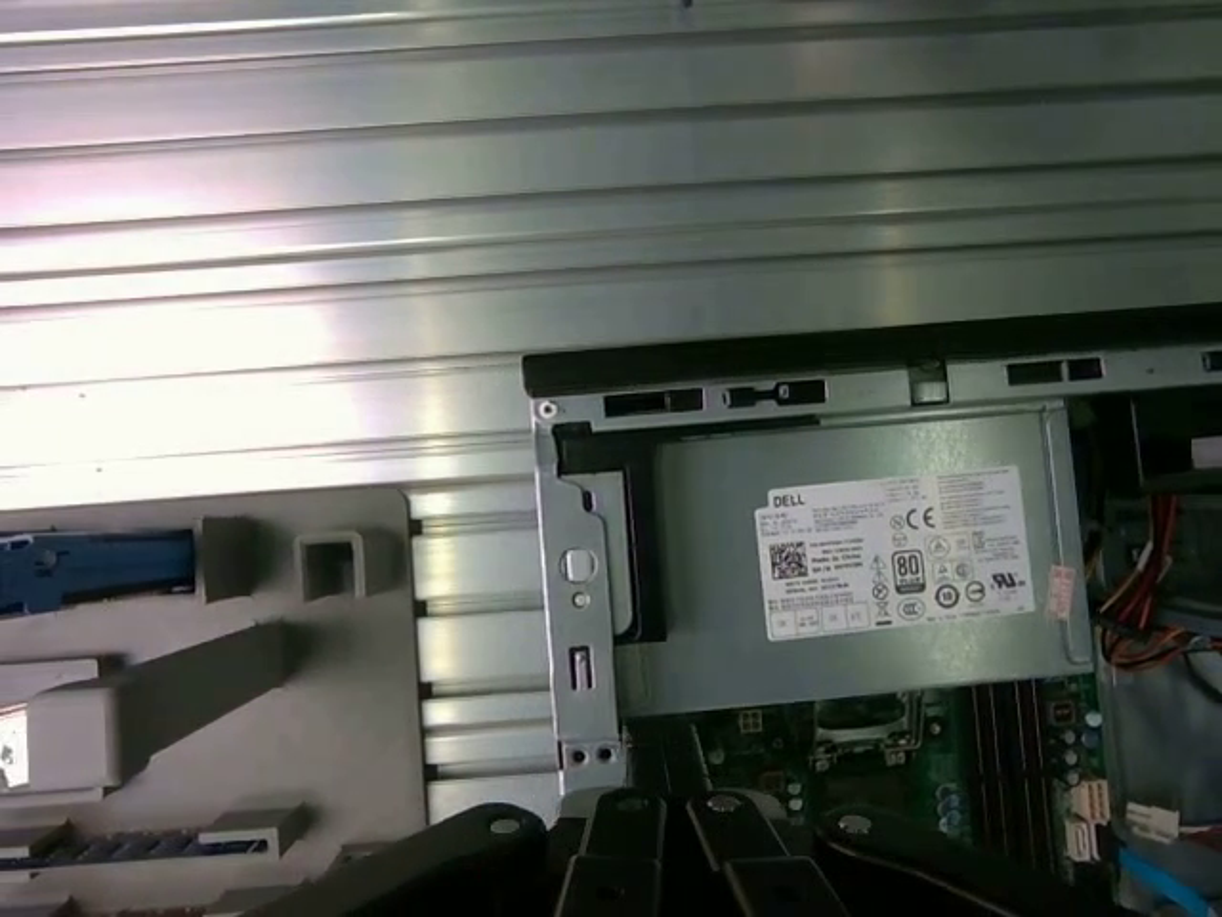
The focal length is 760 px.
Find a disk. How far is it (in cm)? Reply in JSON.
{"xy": [96, 570], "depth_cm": 26.4}
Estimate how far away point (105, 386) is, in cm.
37.2
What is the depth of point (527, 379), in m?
0.20
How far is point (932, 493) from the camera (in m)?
0.21
